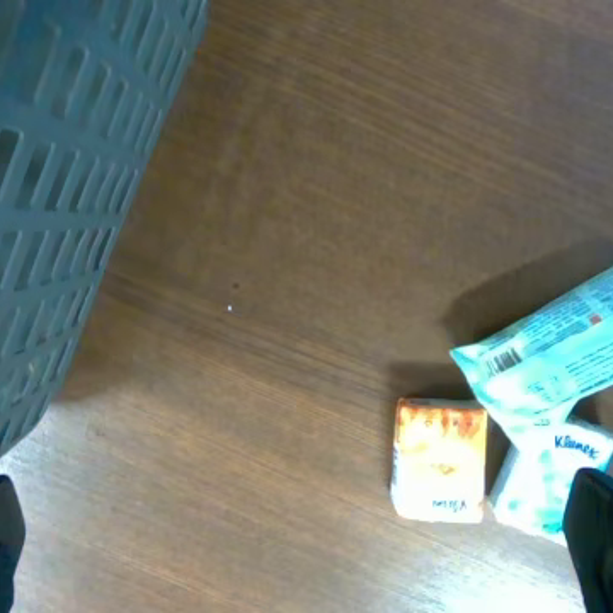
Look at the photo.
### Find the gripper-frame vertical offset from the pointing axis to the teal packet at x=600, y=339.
0.085m down

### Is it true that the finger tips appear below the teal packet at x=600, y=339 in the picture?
Yes

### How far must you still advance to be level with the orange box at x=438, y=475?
0.195m

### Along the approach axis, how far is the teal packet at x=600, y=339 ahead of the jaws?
0.209m

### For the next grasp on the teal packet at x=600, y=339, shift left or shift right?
Right

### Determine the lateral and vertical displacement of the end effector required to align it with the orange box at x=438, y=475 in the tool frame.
0.088m right, then 0.175m down

